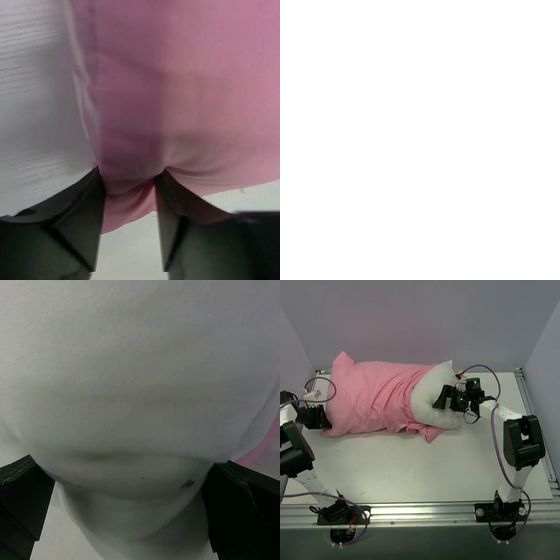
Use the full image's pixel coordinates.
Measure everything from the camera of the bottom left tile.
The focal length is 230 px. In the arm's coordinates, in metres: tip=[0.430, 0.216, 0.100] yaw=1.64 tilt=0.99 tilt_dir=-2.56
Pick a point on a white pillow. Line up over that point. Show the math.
White pillow: at (125, 378)
Going straight down, the gripper lands at: (118, 448)
Gap right in the picture: about 0.034 m
Gap up in the picture: about 0.039 m
Picture right, in the arm's axes = (cos(yaw), sin(yaw)) = (cos(1.64), sin(1.64)) = (-0.069, 0.998)
Picture up, in the arm's axes = (-sin(yaw), cos(yaw)) = (-0.998, -0.069)
Move = gap right * picture right + gap up * picture up = 0.034 * (-0.069, 0.998) + 0.039 * (-0.998, -0.069) = (-0.041, 0.031) m
New position = tip + move = (0.430, 0.216) + (-0.041, 0.031) = (0.389, 0.247) m
Distance to move = sqrt((-0.041)^2 + 0.031^2) = 0.051 m
Lined up already (within 0.02 m)? 0.051 >= 0.02, so no
